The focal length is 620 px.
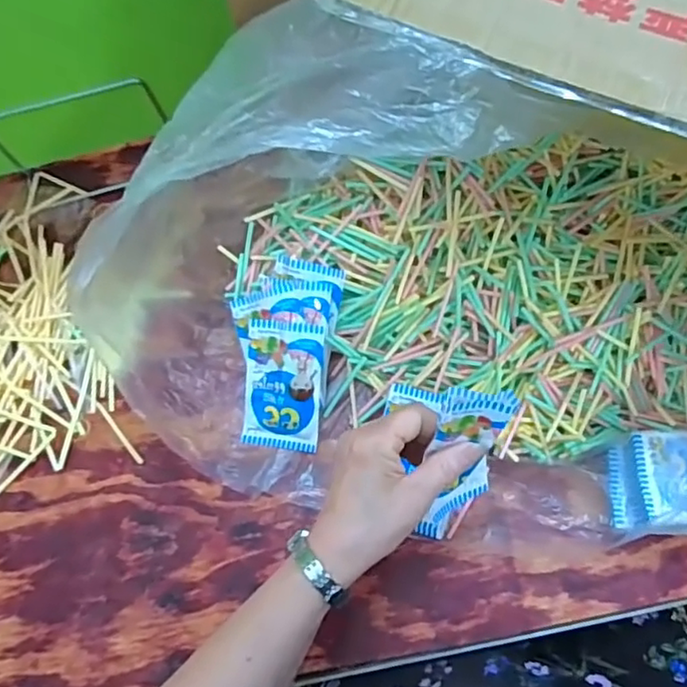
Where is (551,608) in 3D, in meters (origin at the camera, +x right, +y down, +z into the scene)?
(0.160, 0.203, 0.452)

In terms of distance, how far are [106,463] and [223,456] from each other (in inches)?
3.96

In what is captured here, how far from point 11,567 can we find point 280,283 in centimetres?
31.5

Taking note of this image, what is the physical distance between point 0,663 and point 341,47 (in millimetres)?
510

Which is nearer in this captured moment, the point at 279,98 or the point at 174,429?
the point at 279,98

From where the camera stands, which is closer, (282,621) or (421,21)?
(421,21)

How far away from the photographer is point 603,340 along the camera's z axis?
0.460 m

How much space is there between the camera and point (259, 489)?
51.0 centimetres

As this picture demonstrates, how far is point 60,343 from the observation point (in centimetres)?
58.7

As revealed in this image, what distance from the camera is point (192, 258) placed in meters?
0.577

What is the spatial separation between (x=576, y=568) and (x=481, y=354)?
0.603 ft

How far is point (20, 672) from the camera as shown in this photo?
504 mm

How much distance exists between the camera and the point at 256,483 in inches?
20.11

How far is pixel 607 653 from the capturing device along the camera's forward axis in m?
0.461

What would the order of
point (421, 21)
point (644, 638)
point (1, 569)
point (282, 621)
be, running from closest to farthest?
point (421, 21), point (282, 621), point (644, 638), point (1, 569)

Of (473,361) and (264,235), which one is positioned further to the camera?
(264,235)

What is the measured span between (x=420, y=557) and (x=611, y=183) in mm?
348

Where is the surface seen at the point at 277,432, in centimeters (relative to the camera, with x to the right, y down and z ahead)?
(-5.3, 7.5, 52.8)

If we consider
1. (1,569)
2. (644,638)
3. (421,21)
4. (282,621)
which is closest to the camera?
(421,21)

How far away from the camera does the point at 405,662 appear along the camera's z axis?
46.0 cm

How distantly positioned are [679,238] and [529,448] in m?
0.214

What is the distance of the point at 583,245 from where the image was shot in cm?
48.9

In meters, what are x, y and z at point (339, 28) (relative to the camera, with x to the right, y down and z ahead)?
(0.000, -0.162, 0.331)
